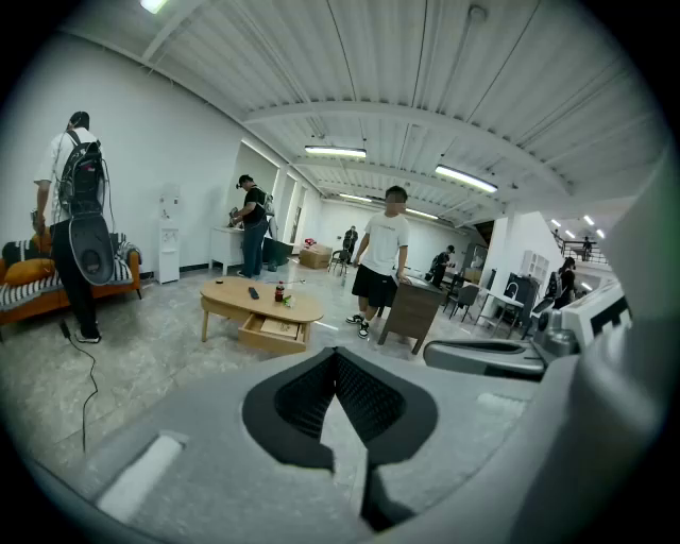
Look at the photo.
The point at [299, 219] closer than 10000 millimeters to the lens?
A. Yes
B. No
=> A
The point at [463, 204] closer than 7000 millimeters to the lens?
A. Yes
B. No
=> A
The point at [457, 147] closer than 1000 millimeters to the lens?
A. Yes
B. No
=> B
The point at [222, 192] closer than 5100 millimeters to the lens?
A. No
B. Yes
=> B
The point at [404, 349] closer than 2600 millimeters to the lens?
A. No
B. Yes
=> B
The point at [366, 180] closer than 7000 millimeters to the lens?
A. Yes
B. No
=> A
